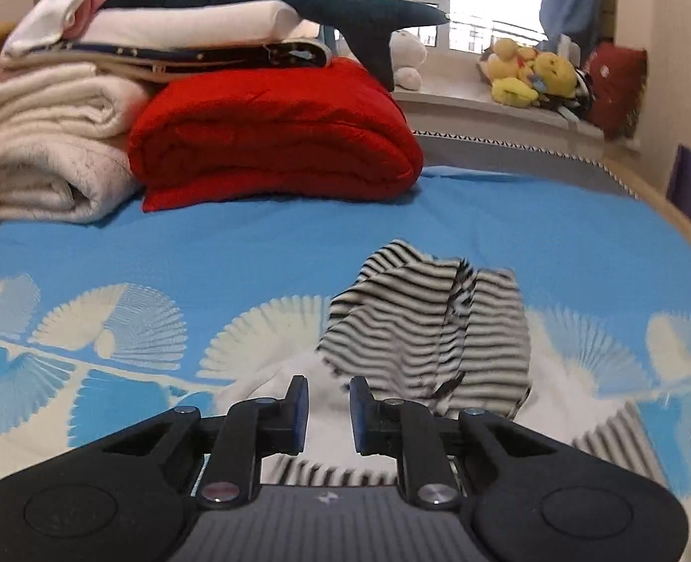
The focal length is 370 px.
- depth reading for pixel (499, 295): 0.42m
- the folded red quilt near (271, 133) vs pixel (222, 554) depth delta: 0.55m
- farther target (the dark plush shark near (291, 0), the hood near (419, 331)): the dark plush shark
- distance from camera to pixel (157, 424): 0.08m
